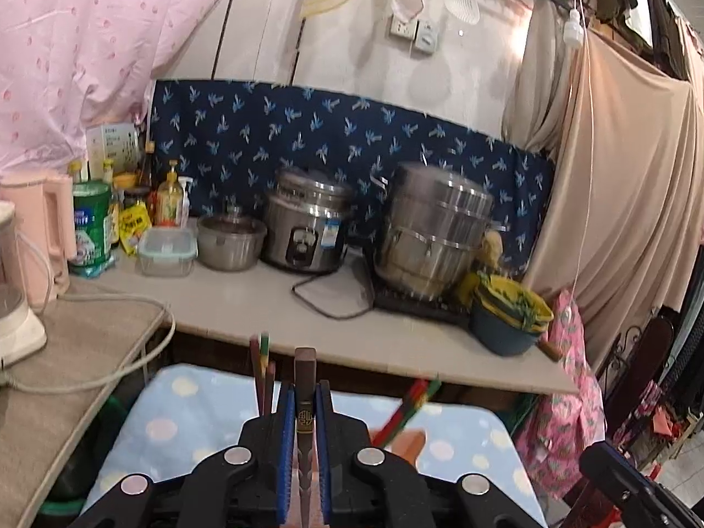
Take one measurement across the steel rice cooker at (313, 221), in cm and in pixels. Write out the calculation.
Physical size ≈ 21.8 cm
Endpoints: (265, 214), (346, 226)
Size in pixels = √((346 − 265)² + (226 − 214)²) = 82 px
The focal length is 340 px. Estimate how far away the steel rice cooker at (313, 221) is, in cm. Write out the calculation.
Distance = focal length × physical size ÷ size in pixels = 340 × 21.8 ÷ 82 = 90.4 cm
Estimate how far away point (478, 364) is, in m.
0.715
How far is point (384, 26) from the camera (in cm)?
87.4
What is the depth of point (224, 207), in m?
1.171
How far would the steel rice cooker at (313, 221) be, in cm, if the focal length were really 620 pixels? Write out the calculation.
Distance = focal length × physical size ÷ size in pixels = 620 × 21.8 ÷ 82 = 164.8 cm
